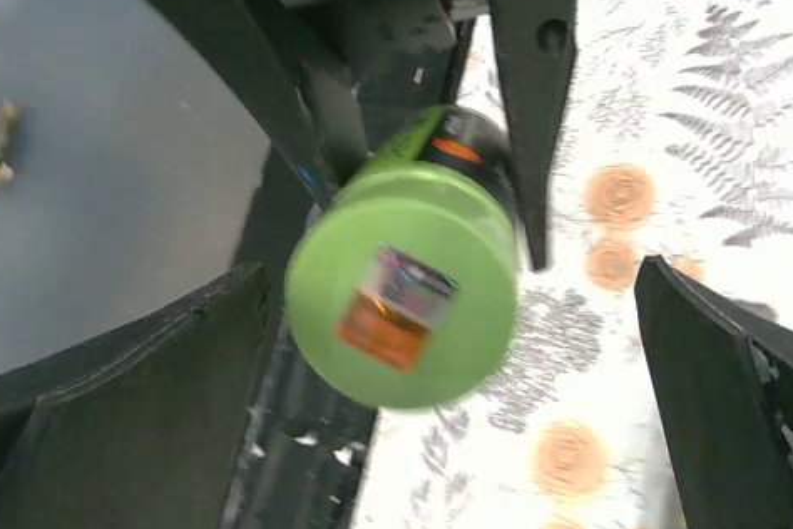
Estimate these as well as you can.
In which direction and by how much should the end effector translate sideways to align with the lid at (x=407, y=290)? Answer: Just about 9mm to the left.
